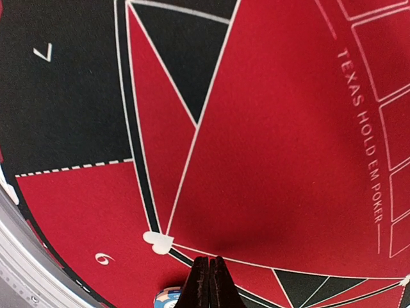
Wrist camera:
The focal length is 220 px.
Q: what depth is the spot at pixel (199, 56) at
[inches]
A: 3.0
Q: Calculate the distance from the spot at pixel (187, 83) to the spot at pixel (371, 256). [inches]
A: 5.8
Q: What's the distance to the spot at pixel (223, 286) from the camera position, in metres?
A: 0.066
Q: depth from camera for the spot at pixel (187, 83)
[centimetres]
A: 7.9
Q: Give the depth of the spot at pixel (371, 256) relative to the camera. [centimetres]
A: 10.0
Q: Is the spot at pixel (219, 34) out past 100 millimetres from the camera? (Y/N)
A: N
